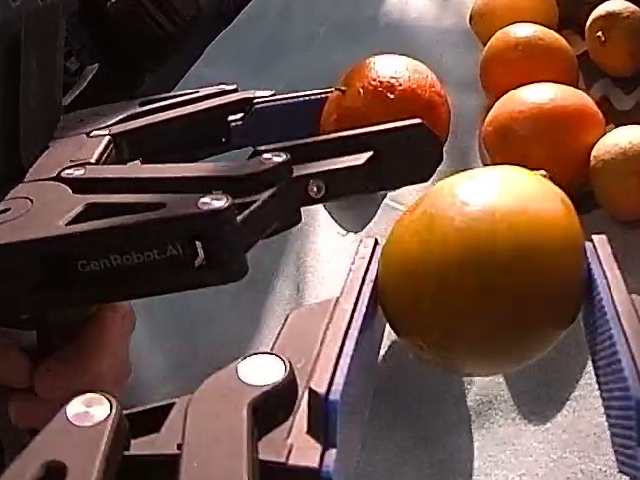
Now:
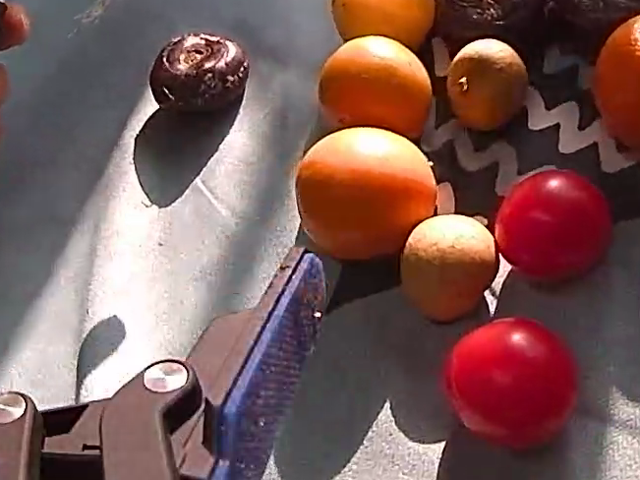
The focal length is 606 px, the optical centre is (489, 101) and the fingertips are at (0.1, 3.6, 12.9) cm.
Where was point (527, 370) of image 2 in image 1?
out of view
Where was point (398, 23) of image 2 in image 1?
[530, 13]
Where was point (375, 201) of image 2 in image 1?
[554, 130]
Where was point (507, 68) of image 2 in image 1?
[632, 15]
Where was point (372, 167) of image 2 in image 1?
[544, 105]
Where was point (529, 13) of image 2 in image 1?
out of view
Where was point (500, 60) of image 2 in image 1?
[624, 10]
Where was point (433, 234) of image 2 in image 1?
[611, 140]
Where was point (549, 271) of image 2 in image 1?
out of view
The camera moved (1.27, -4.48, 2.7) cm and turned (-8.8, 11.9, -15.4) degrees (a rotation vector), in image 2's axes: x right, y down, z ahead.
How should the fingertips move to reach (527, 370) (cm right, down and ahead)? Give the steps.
Match in image 1: out of view, so can't triangulate
Depth by eye: about 12.0 cm
Right of the camera: about 0.8 cm
Down from the camera: about 5.7 cm
From the fingertips = (right, down, depth) - fingertips = (0.8, 5.7, 12.0) - (0.1, 3.6, 12.9) = (0.7, 2.1, -0.9) cm
Would closing now pinch that exact spot? maybe
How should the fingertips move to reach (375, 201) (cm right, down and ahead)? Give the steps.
Match in image 1: (554, 130)
Lens distortion: small
With the camera's turn undone = (554, 130) rotated by (8.8, -11.9, 15.4) degrees = (431, 37)
Shift in y = 37 - 201 = -164 px
Pixels from centre = 37 - 101 = -64 px
Depth = (focal length * move down - pixels from centre * move ahead) / shift = (606 * (-4.48) - (-64) * 2.7) / (-164) = (-2714.88 - (-172.8)) / (-164) = -2542.08 / (-164) = 15.5 cm
Right of the camera = (x - centre x) * depth / focal length = (375 - 489) * 15.5 / 606 = -2.9 cm
Down from the camera = (y - centre y) * depth / focal length = (201 - 101) * 15.5 / 606 = 2.6 cm
From the fingertips = (right, down, depth) - fingertips = (-2.9, 2.6, 15.5) - (0.1, 3.6, 12.9) = (-3.0, -1.0, 2.6) cm
Would closing now pinch that exact spot? no
